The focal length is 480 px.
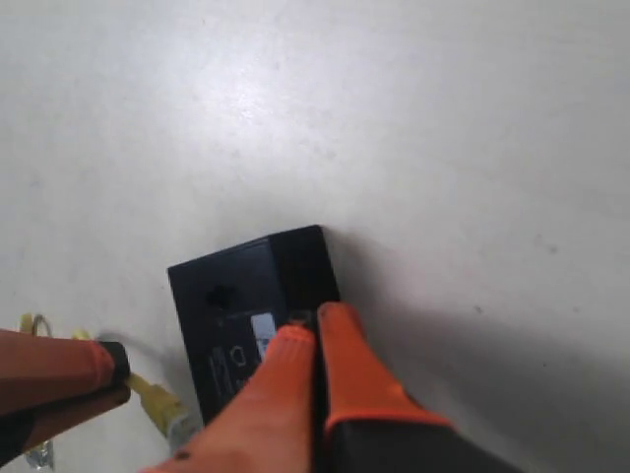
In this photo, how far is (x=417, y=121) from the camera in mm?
121

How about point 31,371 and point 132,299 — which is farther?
point 132,299

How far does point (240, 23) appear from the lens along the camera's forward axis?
0.156 m

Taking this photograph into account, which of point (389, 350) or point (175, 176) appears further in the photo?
point (175, 176)

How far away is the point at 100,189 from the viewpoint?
22.7cm

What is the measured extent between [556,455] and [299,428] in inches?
2.86

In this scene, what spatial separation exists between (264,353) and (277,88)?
0.078m

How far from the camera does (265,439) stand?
6.6cm

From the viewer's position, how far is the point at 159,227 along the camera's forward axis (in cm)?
19.9

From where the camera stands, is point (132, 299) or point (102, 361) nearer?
point (102, 361)

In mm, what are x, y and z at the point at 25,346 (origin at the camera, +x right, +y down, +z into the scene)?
(-94, 43, 160)

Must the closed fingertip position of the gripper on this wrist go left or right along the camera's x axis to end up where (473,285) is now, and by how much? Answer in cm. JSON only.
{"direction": "right", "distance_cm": 3.7}

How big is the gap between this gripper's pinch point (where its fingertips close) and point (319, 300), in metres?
0.016

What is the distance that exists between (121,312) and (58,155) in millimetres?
89

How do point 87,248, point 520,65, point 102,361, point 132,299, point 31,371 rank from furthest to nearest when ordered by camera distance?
point 87,248 → point 132,299 → point 102,361 → point 31,371 → point 520,65

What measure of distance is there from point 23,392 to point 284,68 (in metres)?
0.130

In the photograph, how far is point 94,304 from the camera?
0.246 meters

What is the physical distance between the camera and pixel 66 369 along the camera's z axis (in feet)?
0.557

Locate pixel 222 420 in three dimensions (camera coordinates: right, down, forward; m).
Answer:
(-0.013, 0.030, 0.072)

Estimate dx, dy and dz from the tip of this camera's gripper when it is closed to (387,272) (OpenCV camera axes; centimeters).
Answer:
(1.8, -1.8, 1.2)

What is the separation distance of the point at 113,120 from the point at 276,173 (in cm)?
9.9

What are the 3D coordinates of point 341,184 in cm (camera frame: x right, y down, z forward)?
(0.8, -0.9, 13.8)

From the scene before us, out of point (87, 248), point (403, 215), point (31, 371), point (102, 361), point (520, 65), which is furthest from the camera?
point (87, 248)

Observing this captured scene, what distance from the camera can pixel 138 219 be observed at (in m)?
0.209

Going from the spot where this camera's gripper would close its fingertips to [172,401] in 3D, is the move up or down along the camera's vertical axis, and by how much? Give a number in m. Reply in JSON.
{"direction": "down", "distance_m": 0.041}

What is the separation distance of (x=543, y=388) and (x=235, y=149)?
11.3 centimetres

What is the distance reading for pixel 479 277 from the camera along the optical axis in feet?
0.379
